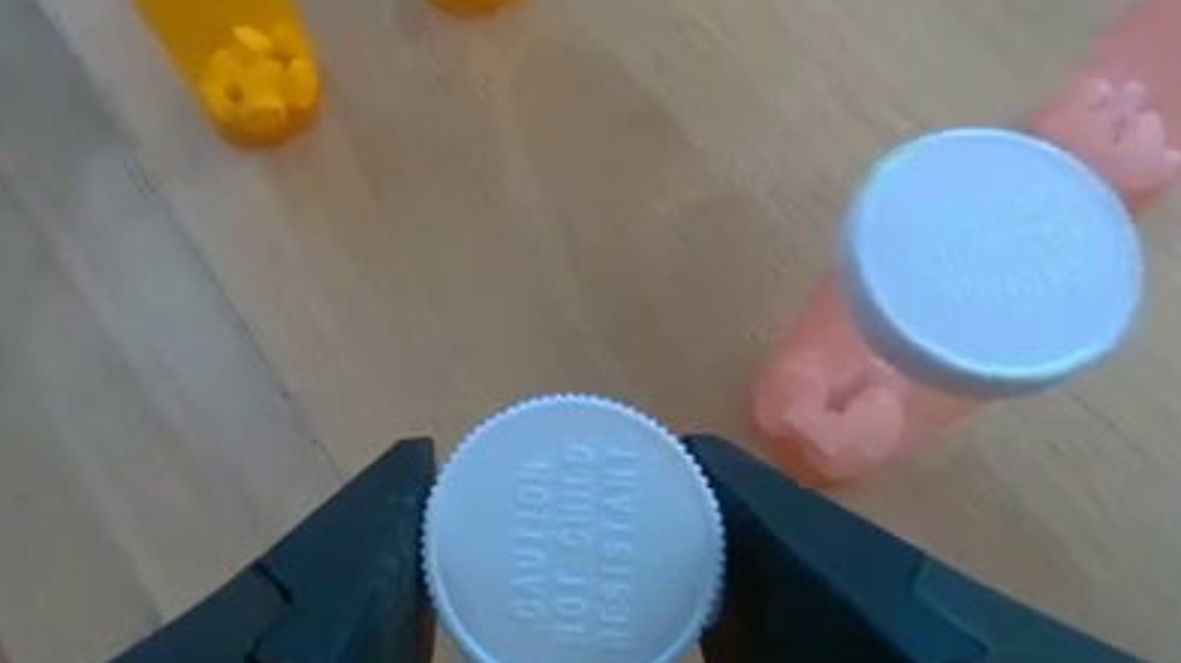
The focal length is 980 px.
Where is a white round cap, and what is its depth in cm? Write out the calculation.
Location: (992, 260)
Edge pixels: (842, 262), (1140, 262)
Apparent span = 1140 - 842 = 298 px
True span: about 2.9 cm
Distance from the camera = focal length * true span / apparent span = 980 * 2.9 / 298 = 9.5 cm
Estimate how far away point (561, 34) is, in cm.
17.6
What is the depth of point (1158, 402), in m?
0.148
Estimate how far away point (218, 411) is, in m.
0.310
